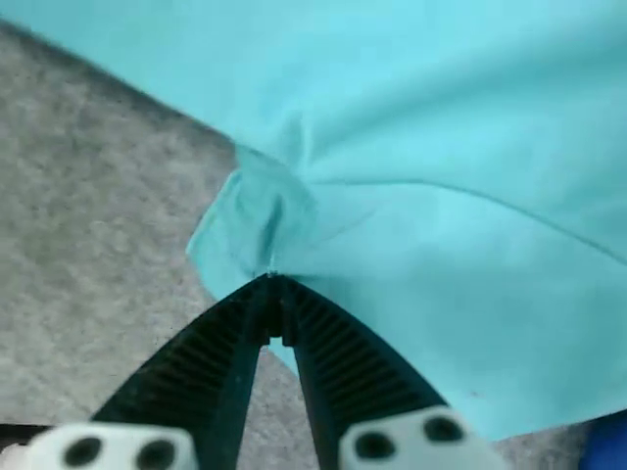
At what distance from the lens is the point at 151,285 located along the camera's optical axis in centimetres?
14.2

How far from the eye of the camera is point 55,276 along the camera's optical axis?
0.144 m

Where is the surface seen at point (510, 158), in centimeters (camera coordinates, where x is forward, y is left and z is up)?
(10.8, -4.9, 1.7)

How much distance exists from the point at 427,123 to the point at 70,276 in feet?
0.388

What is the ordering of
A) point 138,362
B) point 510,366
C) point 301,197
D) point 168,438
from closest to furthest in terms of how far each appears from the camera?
point 168,438 → point 301,197 → point 510,366 → point 138,362

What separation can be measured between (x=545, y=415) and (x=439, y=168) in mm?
96

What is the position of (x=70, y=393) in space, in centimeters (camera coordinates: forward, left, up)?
(17.4, 9.2, -6.4)

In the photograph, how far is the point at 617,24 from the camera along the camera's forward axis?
0.306ft

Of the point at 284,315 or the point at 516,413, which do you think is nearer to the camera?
the point at 284,315

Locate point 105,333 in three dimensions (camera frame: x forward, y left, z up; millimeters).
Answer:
(155, 70, -36)

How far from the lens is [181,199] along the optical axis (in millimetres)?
126

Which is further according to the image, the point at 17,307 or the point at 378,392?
the point at 17,307

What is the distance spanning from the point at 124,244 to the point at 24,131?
0.131 ft

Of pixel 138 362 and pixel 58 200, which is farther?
pixel 138 362

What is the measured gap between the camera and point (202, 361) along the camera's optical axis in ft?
0.315

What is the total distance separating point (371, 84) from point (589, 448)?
0.495 ft

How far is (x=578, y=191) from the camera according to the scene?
0.366ft

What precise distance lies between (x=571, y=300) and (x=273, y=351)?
92 millimetres

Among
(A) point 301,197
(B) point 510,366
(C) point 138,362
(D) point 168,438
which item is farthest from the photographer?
(C) point 138,362

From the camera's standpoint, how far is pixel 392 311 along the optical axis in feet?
0.436

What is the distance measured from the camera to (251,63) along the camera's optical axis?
0.102 meters

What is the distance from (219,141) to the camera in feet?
0.380

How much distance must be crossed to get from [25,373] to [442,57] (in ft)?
0.590
